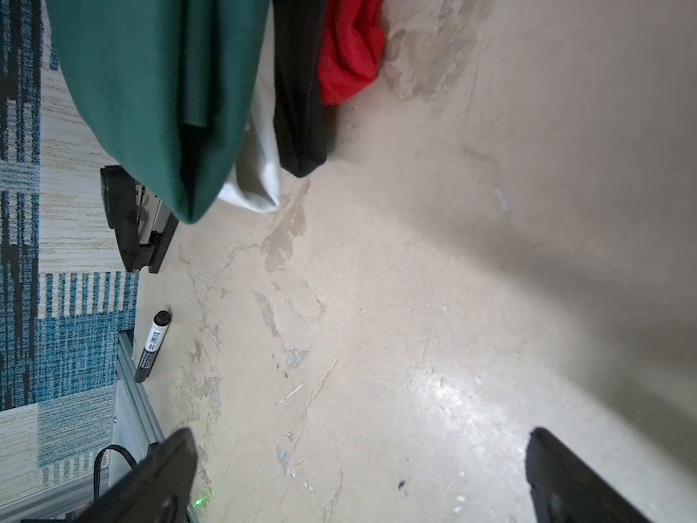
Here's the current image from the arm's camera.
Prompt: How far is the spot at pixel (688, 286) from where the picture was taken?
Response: 3.6 inches

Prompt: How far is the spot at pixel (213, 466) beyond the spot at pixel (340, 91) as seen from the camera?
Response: 6.3 inches

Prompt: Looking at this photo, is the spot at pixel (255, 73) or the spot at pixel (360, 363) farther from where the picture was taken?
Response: The spot at pixel (360, 363)

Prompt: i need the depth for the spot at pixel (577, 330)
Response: 4.3 inches

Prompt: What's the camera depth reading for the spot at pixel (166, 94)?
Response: 4.7 inches

